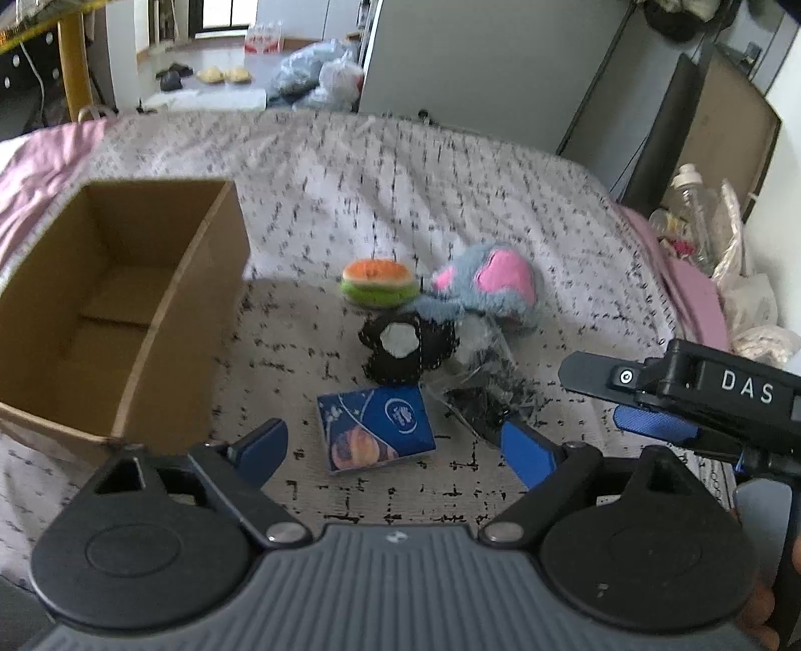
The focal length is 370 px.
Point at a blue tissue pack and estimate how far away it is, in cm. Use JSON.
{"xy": [371, 428], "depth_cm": 22.8}
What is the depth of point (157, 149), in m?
0.397
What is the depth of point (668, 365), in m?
0.097
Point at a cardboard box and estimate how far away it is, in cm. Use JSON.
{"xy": [118, 308], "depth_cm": 24.9}
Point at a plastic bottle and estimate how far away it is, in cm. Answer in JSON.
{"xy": [694, 202], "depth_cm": 51.3}
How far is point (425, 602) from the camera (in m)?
0.044
